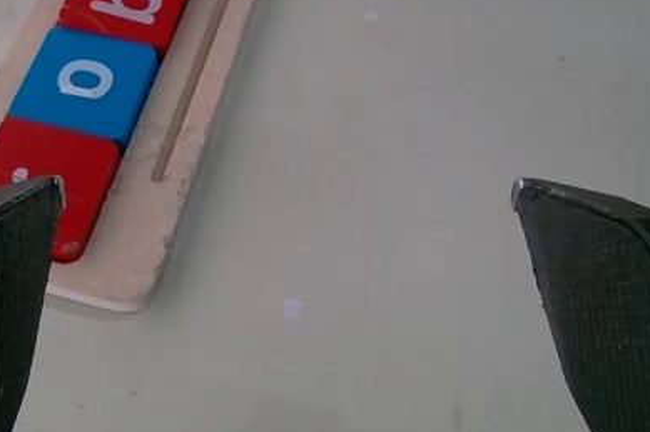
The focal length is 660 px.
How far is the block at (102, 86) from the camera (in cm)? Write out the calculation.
True size ≈ 3.3 cm
Endpoints: (30, 67), (145, 98)
Apparent size = √((145 − 30)² + (98 − 67)²) = 119 px
Depth = focal length × true size ÷ apparent size = 660 × 3.3 ÷ 119 = 18.3 cm
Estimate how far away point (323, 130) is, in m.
0.190
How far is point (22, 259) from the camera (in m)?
0.086
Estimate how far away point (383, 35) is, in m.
0.208
